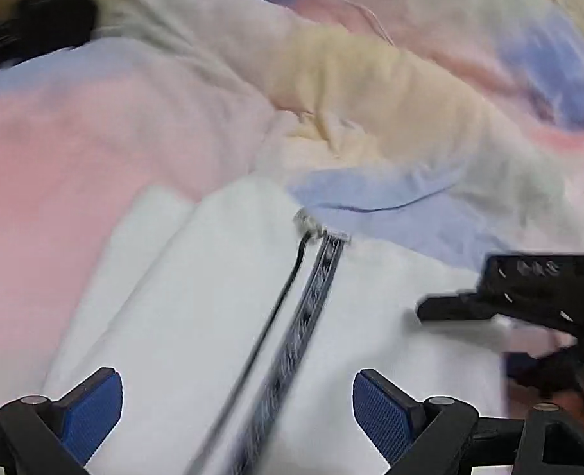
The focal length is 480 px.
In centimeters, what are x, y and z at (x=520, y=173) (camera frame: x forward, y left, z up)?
(44.0, -23.2, 6.5)

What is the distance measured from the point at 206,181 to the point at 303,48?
0.236 m

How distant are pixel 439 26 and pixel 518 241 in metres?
0.355

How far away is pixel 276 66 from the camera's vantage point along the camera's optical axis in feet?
1.701

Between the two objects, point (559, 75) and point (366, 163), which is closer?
point (366, 163)

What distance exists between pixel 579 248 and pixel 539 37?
388 millimetres

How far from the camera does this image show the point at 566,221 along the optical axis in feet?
1.369

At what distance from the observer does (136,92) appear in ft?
1.412

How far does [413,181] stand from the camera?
457mm

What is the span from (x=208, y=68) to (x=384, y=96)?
205mm

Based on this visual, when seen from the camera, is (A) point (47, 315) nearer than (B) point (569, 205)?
Yes

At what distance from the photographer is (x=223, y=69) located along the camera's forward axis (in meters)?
0.532

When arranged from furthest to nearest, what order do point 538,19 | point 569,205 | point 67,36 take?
point 67,36
point 538,19
point 569,205

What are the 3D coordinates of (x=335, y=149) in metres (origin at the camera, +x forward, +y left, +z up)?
(0.473, -0.045, 0.088)

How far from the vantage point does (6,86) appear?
15.14 inches

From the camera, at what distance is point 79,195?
0.322m

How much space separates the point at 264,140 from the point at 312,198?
0.085m

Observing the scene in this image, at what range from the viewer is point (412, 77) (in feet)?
1.587

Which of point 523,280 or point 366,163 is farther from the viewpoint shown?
point 366,163

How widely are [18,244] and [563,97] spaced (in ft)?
2.446

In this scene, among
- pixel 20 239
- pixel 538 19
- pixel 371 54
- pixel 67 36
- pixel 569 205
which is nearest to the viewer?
pixel 20 239

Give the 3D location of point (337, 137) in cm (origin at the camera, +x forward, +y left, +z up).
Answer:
(48.2, -4.8, 10.3)
